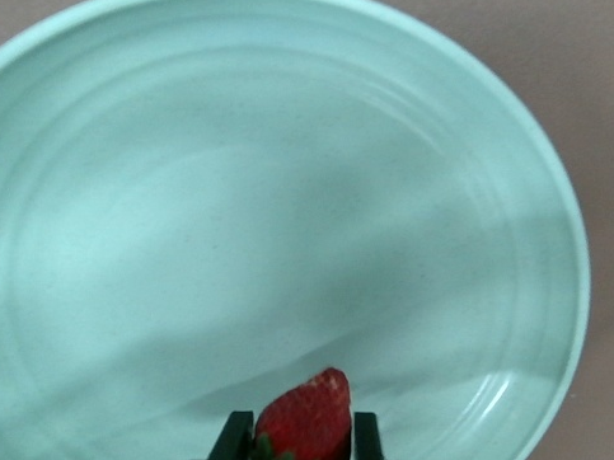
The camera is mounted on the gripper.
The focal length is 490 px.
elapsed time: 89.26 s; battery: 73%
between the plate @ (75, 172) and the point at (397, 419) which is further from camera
The point at (397, 419) is the farther one.
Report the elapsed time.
The elapsed time is 89.26 s.
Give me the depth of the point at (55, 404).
I'd say 6.3 inches.
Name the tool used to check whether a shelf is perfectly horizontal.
A spirit level.
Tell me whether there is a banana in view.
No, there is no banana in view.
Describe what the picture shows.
A red strawberry is between two dark gripper fingers at the bottom edge, over a pale turquoise plate on a brownish surface.
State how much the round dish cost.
I can't tell what the dish cost from a photo.
